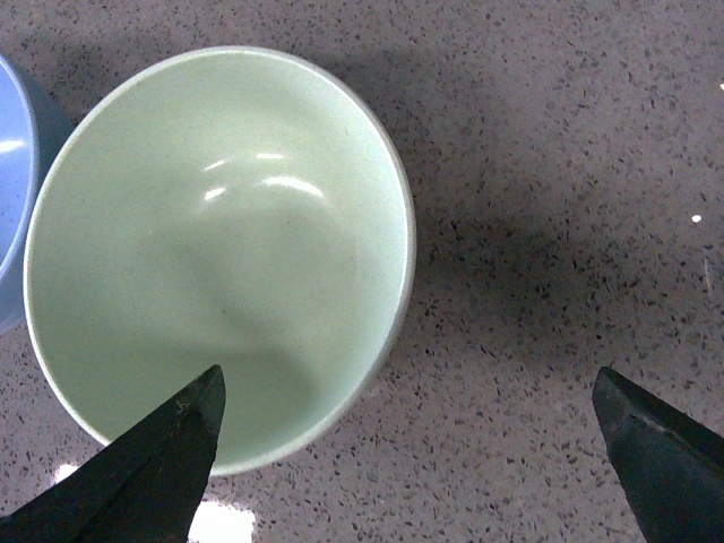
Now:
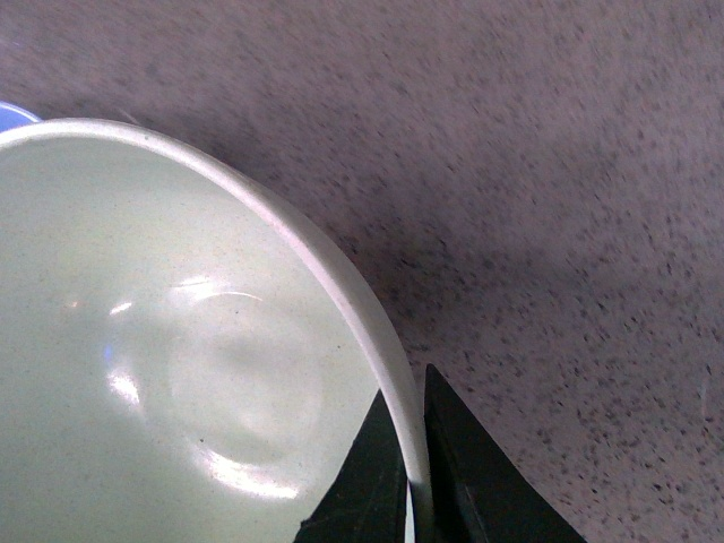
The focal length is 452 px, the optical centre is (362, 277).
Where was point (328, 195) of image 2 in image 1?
hidden
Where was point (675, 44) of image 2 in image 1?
out of view
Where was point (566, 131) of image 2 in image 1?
out of view
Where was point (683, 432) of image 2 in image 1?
[686, 263]
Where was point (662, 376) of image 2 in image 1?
[658, 210]
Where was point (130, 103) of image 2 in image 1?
[76, 37]
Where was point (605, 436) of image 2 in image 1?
[606, 281]
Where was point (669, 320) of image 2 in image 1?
[659, 153]
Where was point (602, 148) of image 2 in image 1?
out of view
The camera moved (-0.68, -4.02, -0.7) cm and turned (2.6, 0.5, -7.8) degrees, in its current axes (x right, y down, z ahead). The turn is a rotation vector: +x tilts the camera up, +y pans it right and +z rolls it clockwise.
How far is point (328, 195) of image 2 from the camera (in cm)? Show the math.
In image 1: hidden, so can't triangulate
Estimated depth: about 21.5 cm
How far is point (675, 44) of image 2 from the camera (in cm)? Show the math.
In image 1: out of view, so can't triangulate
Estimated depth: about 19.5 cm
